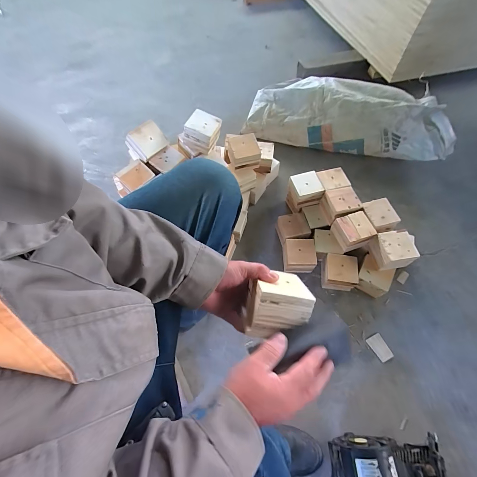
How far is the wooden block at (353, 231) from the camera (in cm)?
82.0
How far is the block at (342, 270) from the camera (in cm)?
83.8
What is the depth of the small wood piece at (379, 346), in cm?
76.1
